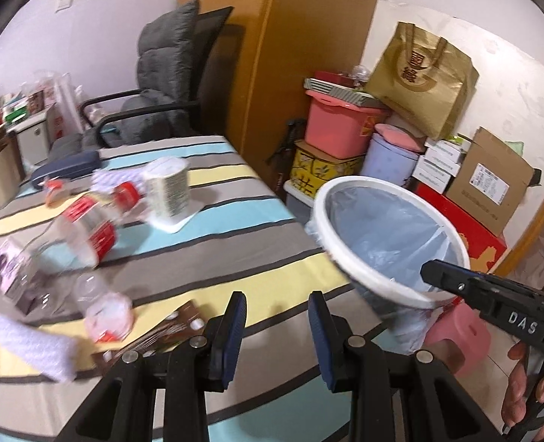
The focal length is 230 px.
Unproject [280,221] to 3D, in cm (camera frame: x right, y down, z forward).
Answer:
(1.0, 0.0, 26.7)

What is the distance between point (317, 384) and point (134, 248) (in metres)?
0.201

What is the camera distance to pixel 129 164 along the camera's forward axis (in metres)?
0.324

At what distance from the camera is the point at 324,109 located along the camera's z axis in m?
0.692

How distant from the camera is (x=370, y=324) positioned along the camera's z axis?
0.176 m

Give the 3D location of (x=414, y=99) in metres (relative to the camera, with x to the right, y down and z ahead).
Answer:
(0.406, -0.362, 0.509)

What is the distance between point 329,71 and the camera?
721 millimetres

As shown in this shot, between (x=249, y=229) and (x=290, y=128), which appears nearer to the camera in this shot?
(x=249, y=229)

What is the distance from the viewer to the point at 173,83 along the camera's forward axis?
453 mm

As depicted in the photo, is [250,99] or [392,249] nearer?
[392,249]

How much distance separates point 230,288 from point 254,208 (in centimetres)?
11.7

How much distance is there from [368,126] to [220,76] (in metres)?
0.522

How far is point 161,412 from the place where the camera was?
0.095 m

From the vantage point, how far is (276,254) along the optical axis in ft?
0.740

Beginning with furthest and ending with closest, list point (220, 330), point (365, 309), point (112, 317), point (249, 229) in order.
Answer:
1. point (249, 229)
2. point (365, 309)
3. point (112, 317)
4. point (220, 330)

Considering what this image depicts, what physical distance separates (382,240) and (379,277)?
0.212 m

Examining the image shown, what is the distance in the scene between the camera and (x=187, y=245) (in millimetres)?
213

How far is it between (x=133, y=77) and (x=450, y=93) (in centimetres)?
130.1

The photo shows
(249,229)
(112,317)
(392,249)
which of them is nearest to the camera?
(112,317)

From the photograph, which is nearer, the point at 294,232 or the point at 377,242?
the point at 294,232

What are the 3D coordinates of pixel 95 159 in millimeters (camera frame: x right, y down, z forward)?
(-290, -107, 290)

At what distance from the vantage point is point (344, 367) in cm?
6.5

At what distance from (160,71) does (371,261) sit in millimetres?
675
